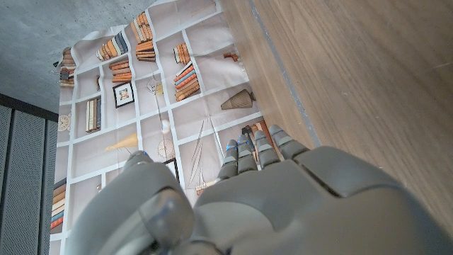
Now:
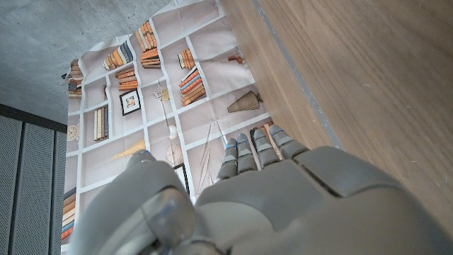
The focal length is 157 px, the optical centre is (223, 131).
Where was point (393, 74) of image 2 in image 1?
[365, 85]
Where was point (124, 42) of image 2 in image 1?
[119, 33]
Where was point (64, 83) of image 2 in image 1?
[55, 72]
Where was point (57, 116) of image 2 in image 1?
[48, 104]
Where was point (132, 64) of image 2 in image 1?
[126, 55]
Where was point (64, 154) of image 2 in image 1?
[55, 144]
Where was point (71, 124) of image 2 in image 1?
[63, 114]
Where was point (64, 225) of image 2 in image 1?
[53, 216]
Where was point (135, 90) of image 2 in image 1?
[129, 82]
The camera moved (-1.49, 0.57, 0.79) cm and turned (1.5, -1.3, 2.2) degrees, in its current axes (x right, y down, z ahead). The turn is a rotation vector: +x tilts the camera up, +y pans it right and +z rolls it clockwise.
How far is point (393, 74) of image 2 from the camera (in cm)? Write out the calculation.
Same point in image 1: (365, 85)
Lens distortion: small
With the camera's turn undone = (365, 85) rotated by (-1.5, 1.3, -2.2) degrees = (369, 83)
Disparity in x = 369 − 393 = -24 px
Pixels from centre = 369 − 223 = 146 px
Depth = (focal length × move right − pixels from centre × move ahead) ÷ disparity = (157 × (-1.49) − 146 × 0.79) ÷ (-24) = (-233.93 − 115.34) ÷ (-24) = -349.27 ÷ (-24) = 14.6 cm
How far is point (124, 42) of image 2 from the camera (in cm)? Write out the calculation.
Same point in image 1: (119, 33)
Lens distortion: small, but non-square pixels can throw off triangulation
Estimated depth ≈ 82.2 cm
